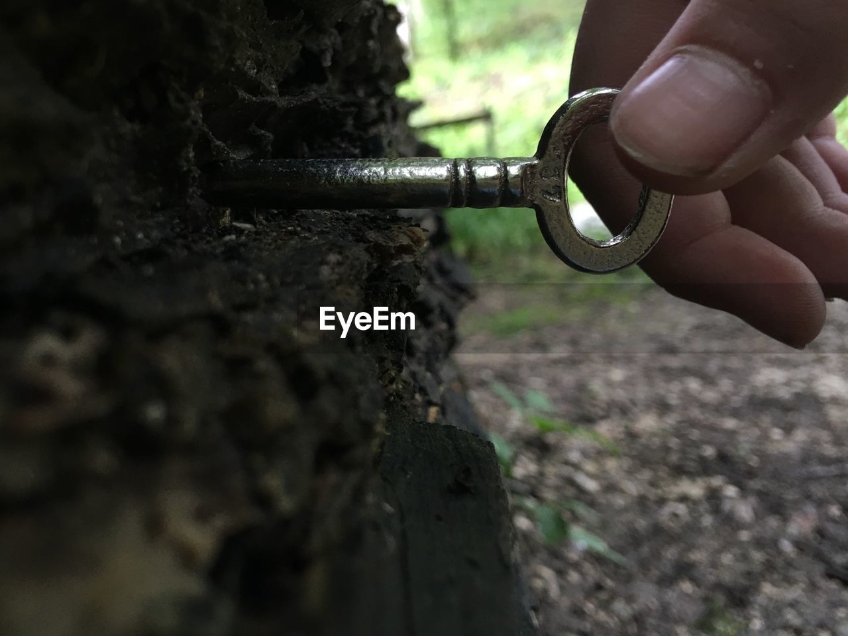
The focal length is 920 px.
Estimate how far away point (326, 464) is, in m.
0.07
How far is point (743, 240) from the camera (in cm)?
13.0
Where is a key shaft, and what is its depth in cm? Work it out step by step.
Pixel: (456, 187)
Endpoints: (208, 176), (672, 197)
Size in the image = √((672 - 208)² + (197 - 176)²) = 464 px
Real size ≈ 4.7 cm
Distance = focal length · real size / size in the image = 920 · 4.7 / 464 = 9.3 cm
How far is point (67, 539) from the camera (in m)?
0.06
